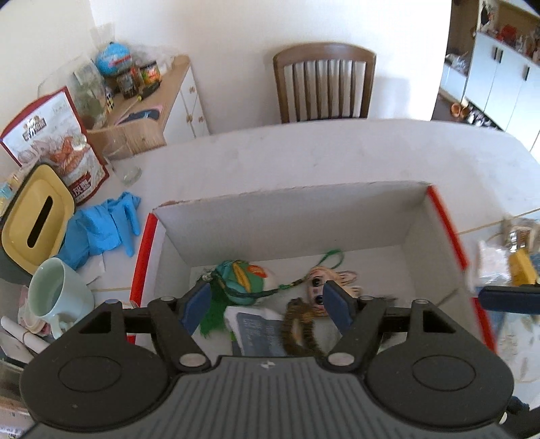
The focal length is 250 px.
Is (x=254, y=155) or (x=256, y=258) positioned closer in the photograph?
(x=256, y=258)

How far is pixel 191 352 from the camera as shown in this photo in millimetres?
63

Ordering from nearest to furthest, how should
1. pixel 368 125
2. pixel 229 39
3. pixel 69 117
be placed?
pixel 69 117, pixel 368 125, pixel 229 39

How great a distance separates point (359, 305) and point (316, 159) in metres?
0.347

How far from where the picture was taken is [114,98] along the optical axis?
70.8 centimetres

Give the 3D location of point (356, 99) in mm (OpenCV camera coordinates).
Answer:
(413, -578, 1012)

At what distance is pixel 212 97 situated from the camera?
1004 millimetres

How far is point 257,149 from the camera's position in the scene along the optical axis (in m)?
0.440

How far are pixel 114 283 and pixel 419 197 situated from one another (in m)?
0.392

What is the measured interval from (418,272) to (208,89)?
106.1 centimetres

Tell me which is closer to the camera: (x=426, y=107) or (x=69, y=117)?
(x=69, y=117)

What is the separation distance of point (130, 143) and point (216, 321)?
43.4 cm

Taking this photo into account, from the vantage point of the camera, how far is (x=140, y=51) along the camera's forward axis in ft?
2.341

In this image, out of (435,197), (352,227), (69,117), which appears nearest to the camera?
(435,197)

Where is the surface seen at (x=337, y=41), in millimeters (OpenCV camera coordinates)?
(304, -796, 852)

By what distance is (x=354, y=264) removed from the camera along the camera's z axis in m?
0.285

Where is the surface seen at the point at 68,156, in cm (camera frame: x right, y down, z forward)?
(-36.7, -12.6, 34.8)

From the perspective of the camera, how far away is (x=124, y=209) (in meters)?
0.345

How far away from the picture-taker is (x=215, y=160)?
1.421ft

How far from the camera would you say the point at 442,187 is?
0.347m

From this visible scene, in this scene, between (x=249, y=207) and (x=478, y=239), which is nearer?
(x=249, y=207)

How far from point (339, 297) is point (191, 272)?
0.233m

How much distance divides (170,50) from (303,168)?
860mm
